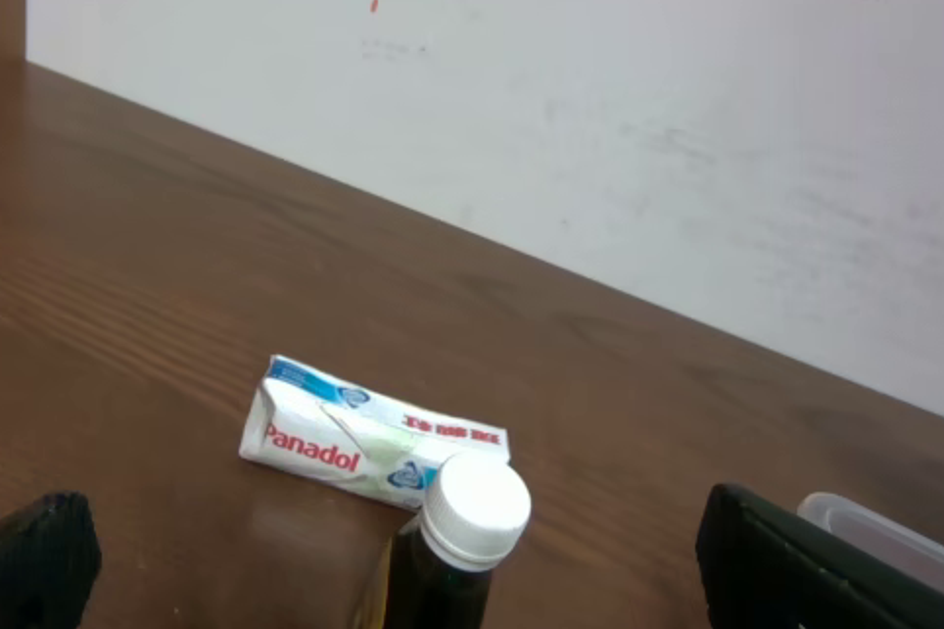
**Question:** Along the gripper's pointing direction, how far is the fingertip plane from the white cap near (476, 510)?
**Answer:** 6.6 centimeters

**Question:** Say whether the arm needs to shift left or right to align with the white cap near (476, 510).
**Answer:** right

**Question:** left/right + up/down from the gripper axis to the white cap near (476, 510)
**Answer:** right 2.8 centimeters / down 6.3 centimeters

